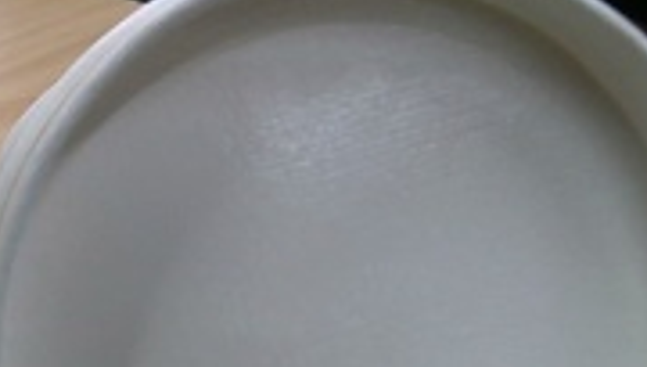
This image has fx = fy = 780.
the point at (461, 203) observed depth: 0.08 meters
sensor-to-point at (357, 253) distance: 0.07 meters
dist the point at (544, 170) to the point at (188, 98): 0.03 meters
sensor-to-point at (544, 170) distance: 0.08 meters
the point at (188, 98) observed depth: 0.07 meters
